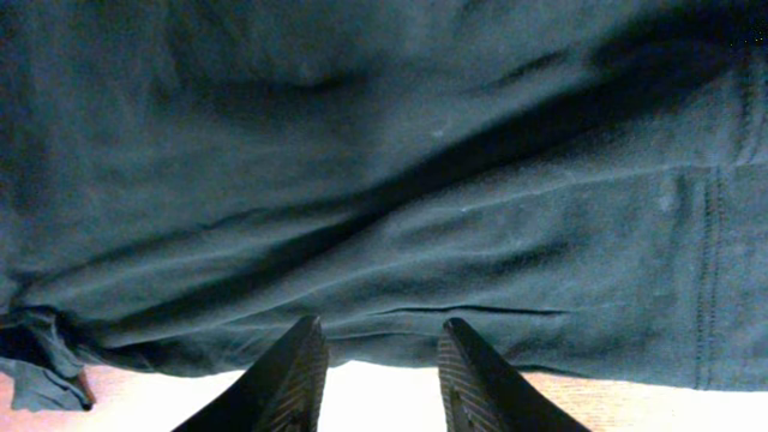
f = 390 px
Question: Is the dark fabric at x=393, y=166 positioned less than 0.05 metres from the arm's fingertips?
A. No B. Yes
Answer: A

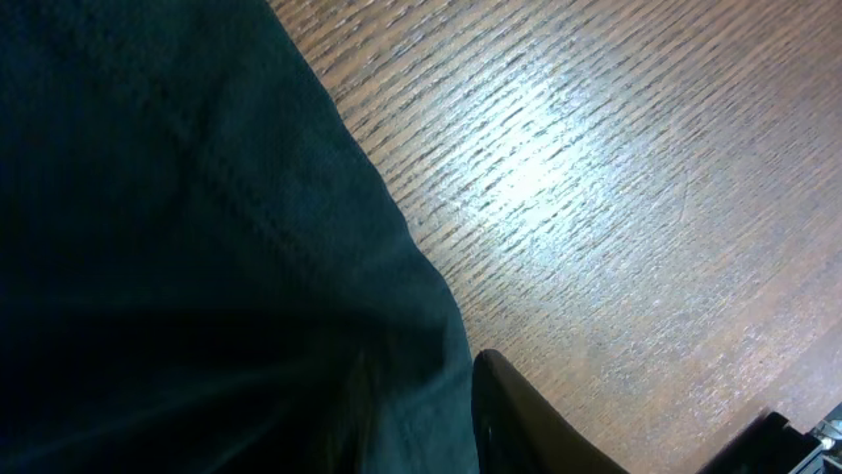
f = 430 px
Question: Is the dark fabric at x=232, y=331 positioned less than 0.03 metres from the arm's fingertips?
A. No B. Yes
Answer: A

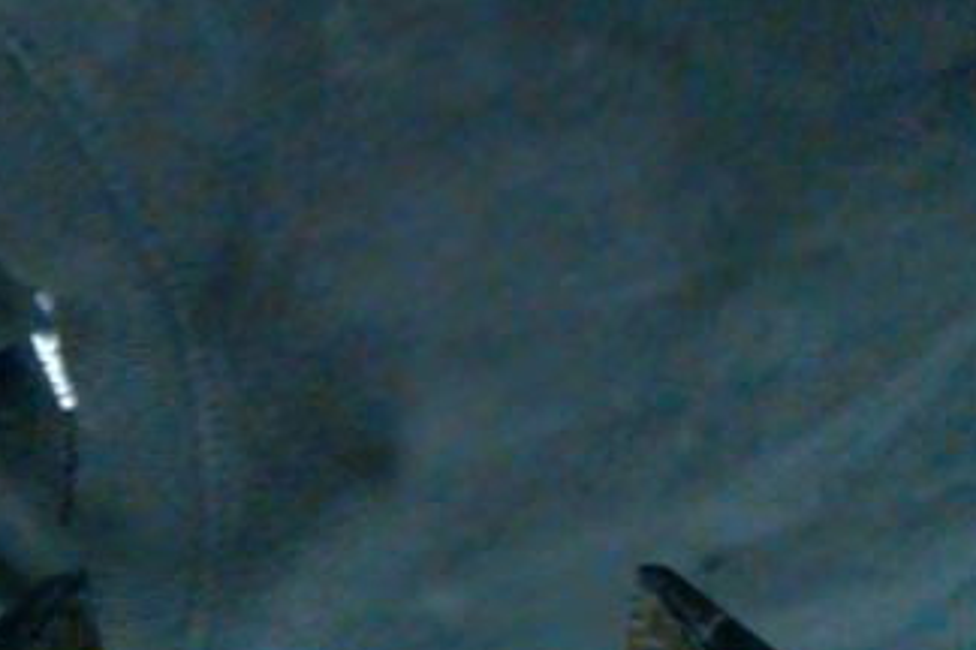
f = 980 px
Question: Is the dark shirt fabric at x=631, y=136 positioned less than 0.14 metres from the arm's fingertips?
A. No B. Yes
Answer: B

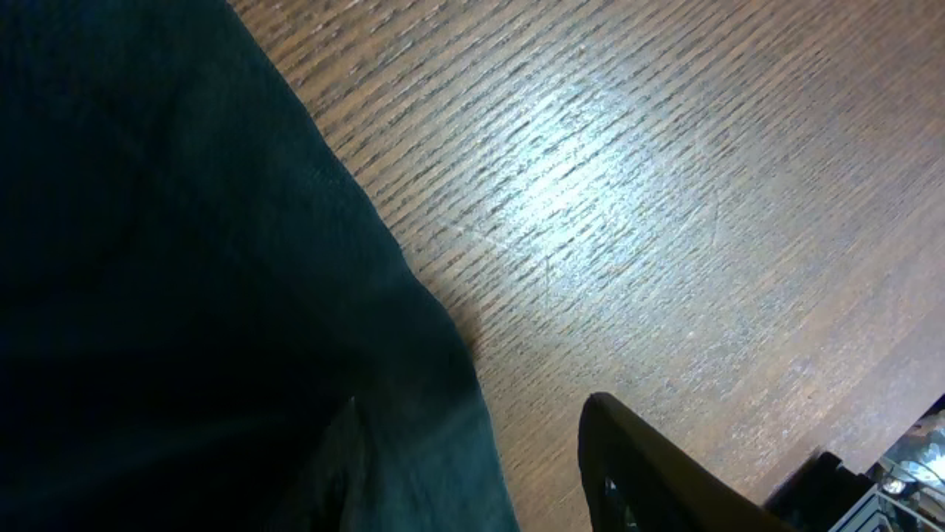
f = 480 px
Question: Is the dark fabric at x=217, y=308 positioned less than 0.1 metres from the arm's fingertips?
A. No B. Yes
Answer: B

